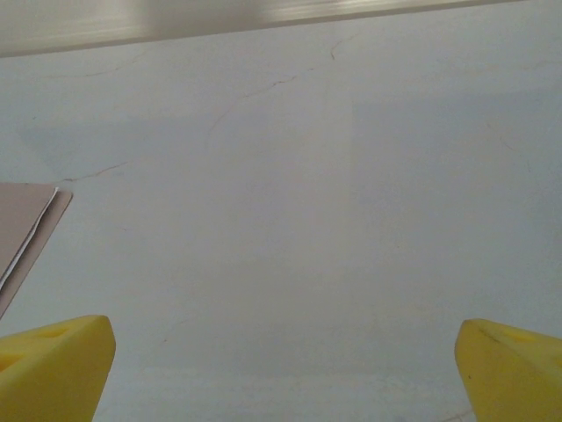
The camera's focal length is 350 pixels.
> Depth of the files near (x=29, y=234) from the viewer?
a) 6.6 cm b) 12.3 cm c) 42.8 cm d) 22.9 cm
d)
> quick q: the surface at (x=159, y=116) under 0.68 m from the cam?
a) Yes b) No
a)
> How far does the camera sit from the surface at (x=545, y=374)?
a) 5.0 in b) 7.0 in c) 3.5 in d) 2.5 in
d)
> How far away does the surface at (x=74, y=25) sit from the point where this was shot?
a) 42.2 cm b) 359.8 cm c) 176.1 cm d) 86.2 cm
a)
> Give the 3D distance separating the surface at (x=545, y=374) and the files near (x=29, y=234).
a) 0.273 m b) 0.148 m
a)
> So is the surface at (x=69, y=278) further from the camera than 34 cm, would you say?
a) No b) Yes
a)
